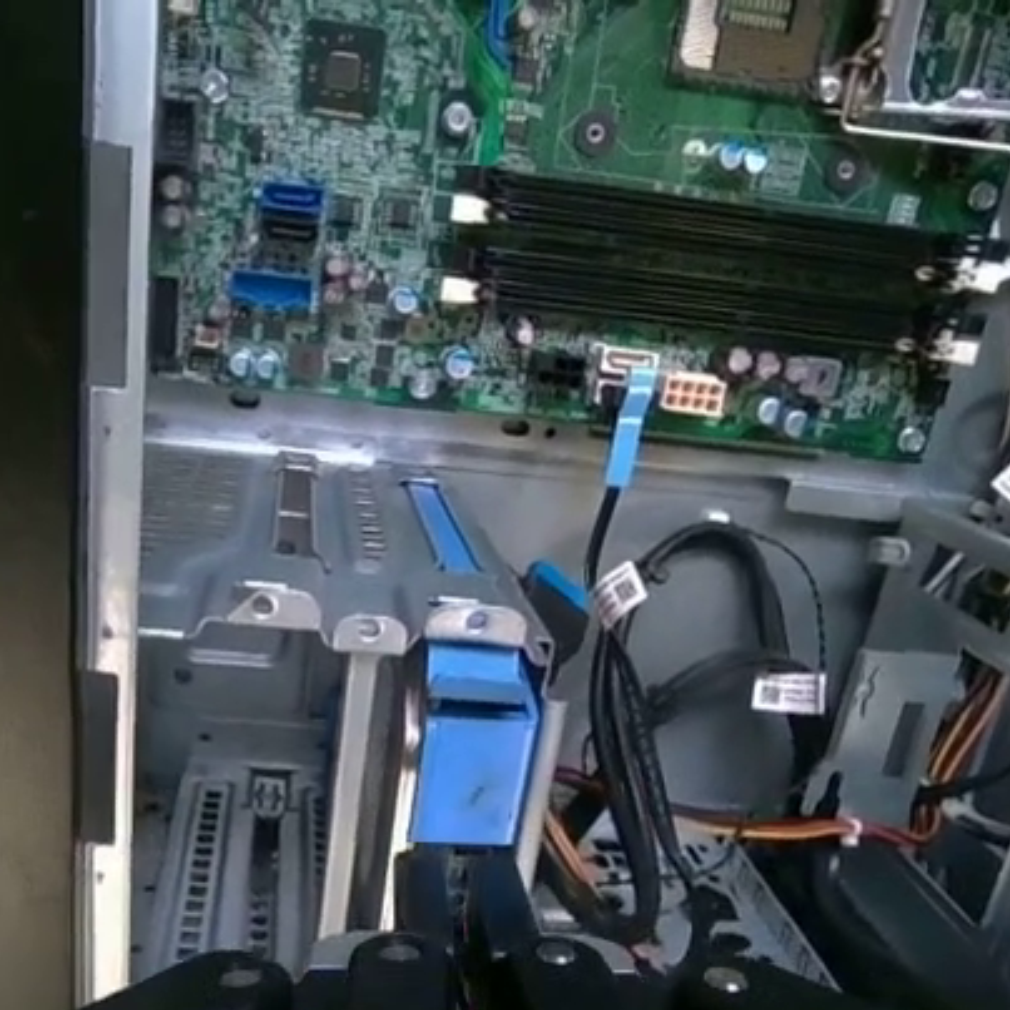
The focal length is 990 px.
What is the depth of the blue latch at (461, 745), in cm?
18.9
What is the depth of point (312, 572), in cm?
19.3
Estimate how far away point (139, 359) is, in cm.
14.2
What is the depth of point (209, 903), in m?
0.277
